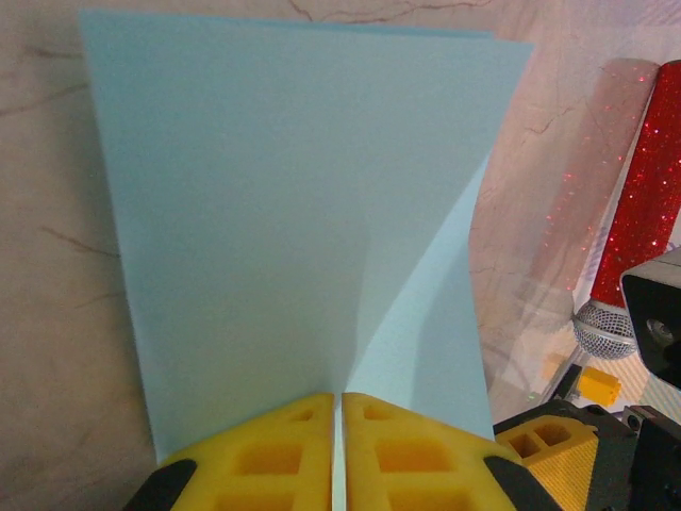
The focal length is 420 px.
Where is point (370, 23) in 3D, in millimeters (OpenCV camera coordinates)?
(6, -40, 71)

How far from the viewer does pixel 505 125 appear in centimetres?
12.6

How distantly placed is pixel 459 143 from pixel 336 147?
0.045m

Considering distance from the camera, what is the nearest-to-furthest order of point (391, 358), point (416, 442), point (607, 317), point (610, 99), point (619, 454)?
point (416, 442), point (391, 358), point (619, 454), point (610, 99), point (607, 317)

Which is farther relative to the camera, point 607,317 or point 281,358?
point 607,317

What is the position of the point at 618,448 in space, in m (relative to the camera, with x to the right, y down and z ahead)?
(0.103, 0.069, 0.149)

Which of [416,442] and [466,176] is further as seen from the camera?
[466,176]

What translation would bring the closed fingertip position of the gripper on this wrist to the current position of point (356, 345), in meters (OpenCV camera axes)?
(0.004, -0.015, 0.004)

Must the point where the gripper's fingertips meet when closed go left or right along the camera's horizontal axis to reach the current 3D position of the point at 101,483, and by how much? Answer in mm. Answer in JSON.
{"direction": "left", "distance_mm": 34}

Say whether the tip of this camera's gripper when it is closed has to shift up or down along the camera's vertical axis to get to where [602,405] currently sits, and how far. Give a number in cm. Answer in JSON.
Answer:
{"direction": "down", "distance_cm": 16.2}

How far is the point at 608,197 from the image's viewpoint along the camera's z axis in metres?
0.311

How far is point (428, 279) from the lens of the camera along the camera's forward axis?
0.372ft

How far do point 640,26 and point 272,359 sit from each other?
269 mm

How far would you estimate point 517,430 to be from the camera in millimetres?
160

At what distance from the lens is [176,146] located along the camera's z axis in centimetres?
5.2

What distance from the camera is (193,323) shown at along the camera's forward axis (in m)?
0.062

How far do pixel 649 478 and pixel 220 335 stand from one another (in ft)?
0.548

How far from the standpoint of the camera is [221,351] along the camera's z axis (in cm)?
6.7

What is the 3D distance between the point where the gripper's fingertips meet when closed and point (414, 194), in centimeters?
5.3

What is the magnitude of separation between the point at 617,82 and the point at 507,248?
139mm

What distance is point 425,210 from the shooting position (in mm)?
102

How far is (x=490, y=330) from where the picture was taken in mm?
180

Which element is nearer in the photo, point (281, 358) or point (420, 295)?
point (281, 358)

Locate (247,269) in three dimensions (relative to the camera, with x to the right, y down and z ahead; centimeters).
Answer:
(-1.4, 0.2, 6.6)

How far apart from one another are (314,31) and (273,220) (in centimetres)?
2.9

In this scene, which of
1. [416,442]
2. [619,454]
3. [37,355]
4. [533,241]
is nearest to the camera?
[37,355]

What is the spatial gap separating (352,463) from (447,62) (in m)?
0.082
